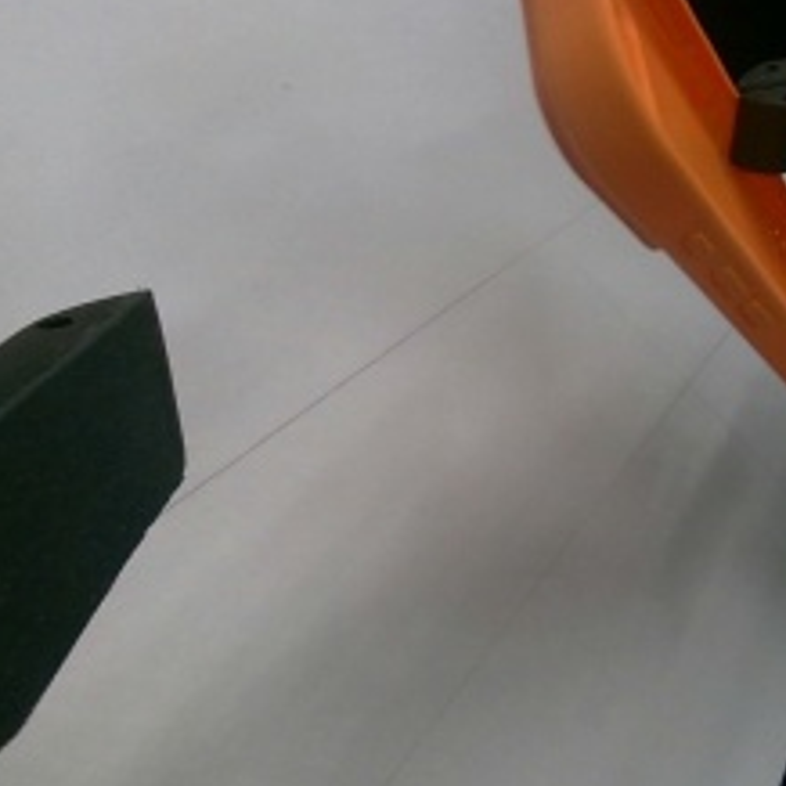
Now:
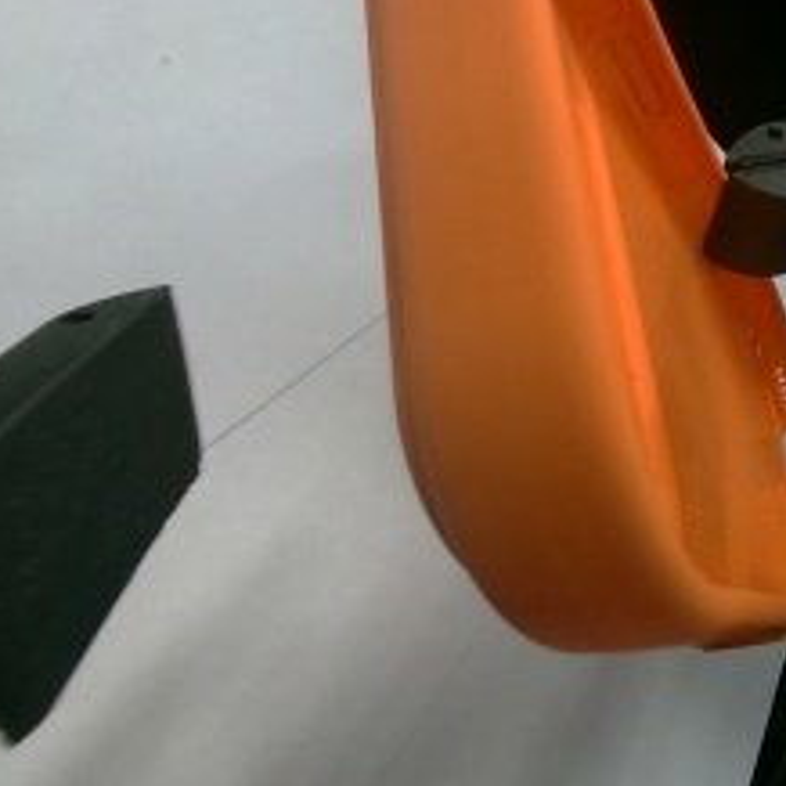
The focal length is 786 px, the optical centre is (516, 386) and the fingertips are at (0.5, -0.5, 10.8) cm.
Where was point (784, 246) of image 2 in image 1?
[785, 148]
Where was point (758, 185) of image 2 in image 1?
[760, 99]
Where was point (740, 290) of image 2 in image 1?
[762, 190]
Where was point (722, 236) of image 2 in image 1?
[741, 142]
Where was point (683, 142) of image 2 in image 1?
[704, 70]
